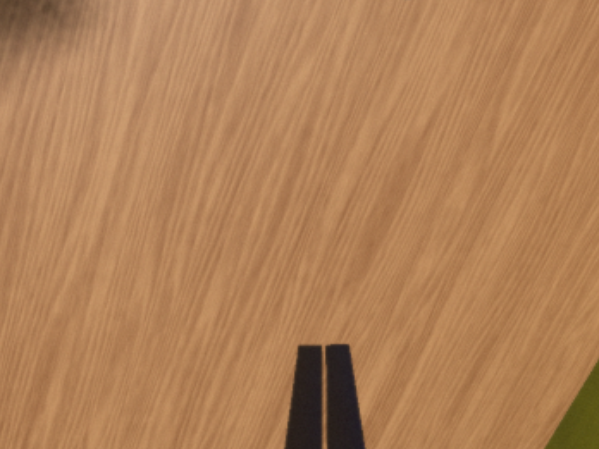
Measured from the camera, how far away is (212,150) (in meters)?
0.508

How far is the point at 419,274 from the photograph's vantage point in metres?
0.625

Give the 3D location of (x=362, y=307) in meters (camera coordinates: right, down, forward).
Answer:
(0.049, 0.065, 0.621)

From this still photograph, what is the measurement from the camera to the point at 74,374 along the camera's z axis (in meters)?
0.555

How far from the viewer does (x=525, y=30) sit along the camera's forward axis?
54.7 centimetres

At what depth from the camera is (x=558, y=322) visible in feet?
2.357

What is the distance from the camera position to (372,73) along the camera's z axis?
521 millimetres

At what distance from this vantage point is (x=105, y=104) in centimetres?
46.9

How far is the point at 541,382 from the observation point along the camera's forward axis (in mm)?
755

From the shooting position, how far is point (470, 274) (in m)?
0.646
